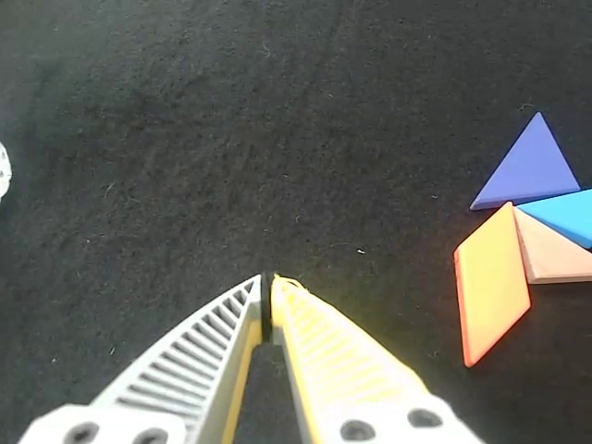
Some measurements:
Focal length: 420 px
Could you check if the orange parallelogram @ [491, 282] is closer to the camera than 3.6 in? True or false?
False.
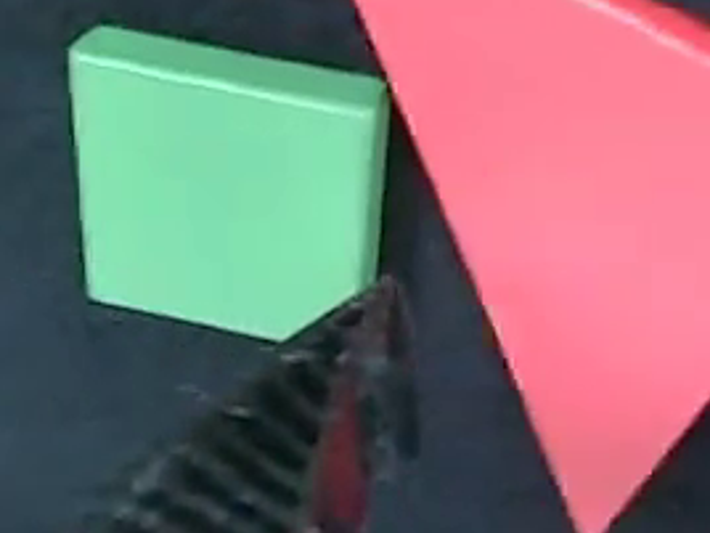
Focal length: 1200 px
Could you check if the red triangle @ [605, 163] is closer to the camera than 2 in? True or false?
False.
